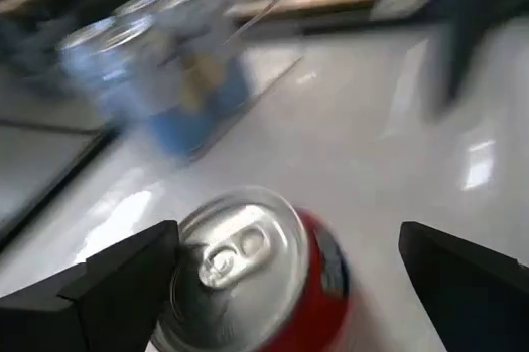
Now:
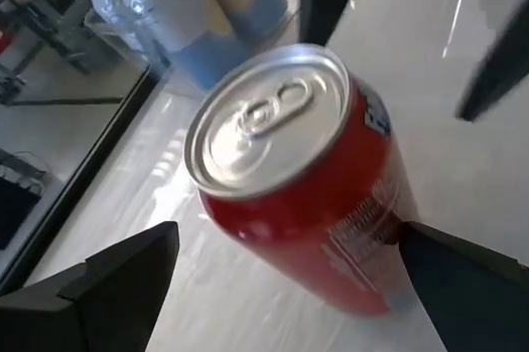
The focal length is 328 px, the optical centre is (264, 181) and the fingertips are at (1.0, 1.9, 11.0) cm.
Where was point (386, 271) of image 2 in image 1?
out of view
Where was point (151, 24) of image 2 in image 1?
[126, 89]
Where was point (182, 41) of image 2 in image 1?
[154, 109]
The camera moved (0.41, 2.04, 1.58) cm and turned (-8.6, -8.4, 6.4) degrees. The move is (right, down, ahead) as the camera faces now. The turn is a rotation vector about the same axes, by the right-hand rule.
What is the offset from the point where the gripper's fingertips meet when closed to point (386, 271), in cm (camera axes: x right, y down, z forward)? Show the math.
Same point in image 1: out of view, so can't triangulate
Depth by eye: about 11.8 cm
Right of the camera = (x - centre x) * depth / focal length = (386 - 264) * 11.8 / 328 = 4.4 cm
Down from the camera = (y - centre y) * depth / focal length = (271 - 181) * 11.8 / 328 = 3.2 cm
From the fingertips = (right, down, depth) - fingertips = (4.4, 3.2, 11.8) - (1.0, 1.9, 11.0) = (3.4, 1.3, 0.8) cm
Between the fingers? maybe
